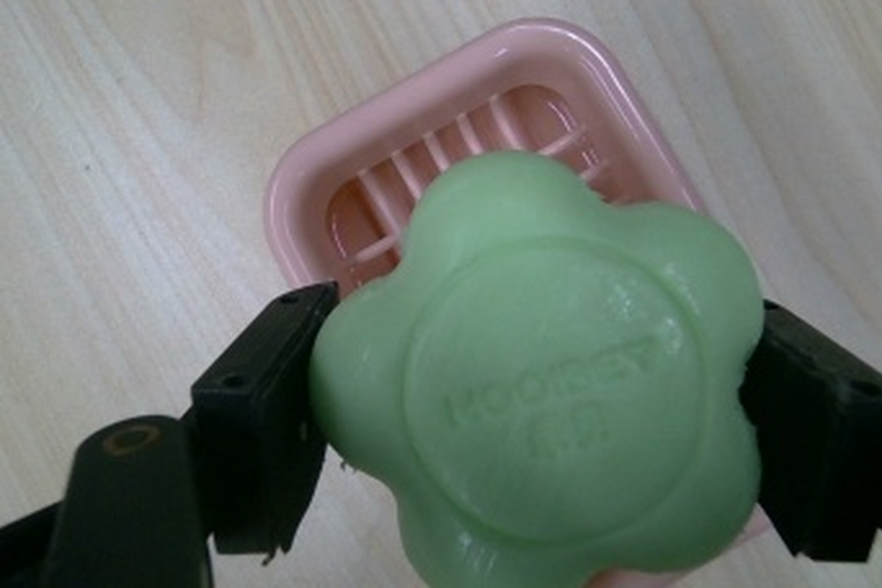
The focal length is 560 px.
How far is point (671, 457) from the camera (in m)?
0.07
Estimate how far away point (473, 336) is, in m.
0.07
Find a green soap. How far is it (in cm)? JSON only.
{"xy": [529, 364], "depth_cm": 6.9}
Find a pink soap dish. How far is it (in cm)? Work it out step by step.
Pixel: (529, 91)
Opposite edges: (266, 197), (642, 106)
Apparent span = √((642 − 266)² + (197 − 106)²) = 387 px
Physical span ≈ 8.2 cm
Distance = focal length × physical span / apparent span = 560 × 8.2 / 387 = 11.9 cm
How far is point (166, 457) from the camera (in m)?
0.06
